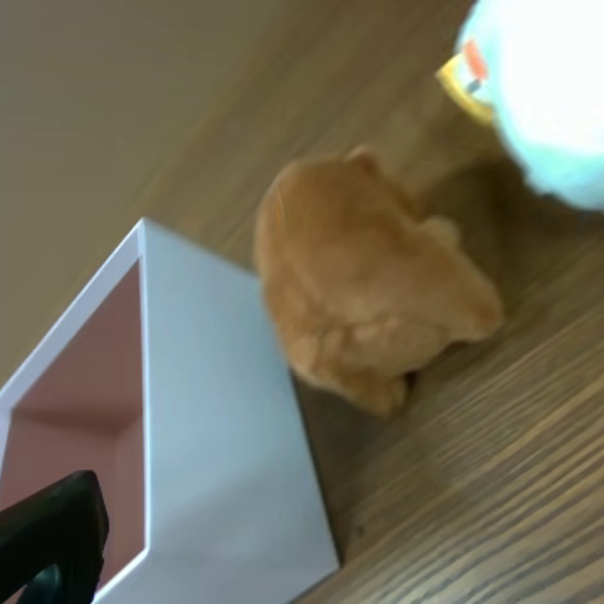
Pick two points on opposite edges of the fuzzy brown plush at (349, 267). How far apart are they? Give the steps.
Actual span ≈ 9.5 cm
Opposite edges: (277, 178), (427, 362)
Span in the image = sqrt((427 - 277)^2 + (362 - 178)^2) = 237 px
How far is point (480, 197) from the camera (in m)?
0.266
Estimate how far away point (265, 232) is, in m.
0.216
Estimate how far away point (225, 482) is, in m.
0.216
